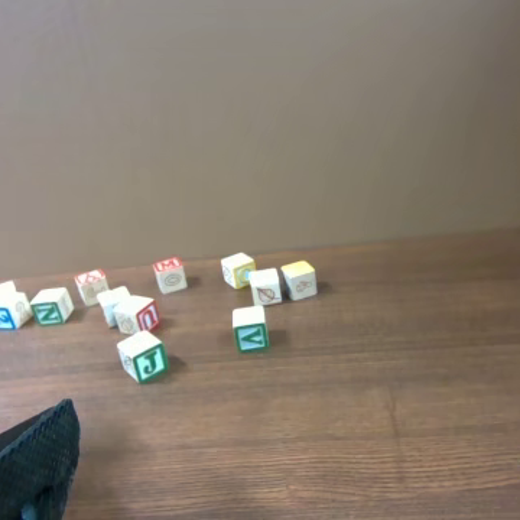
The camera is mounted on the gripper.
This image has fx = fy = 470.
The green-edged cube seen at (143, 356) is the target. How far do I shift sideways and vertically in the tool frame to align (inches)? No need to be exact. Move 6 inches to the left and 7 inches down.
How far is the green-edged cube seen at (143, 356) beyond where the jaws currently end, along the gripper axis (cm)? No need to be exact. 26 centimeters along the approach axis.
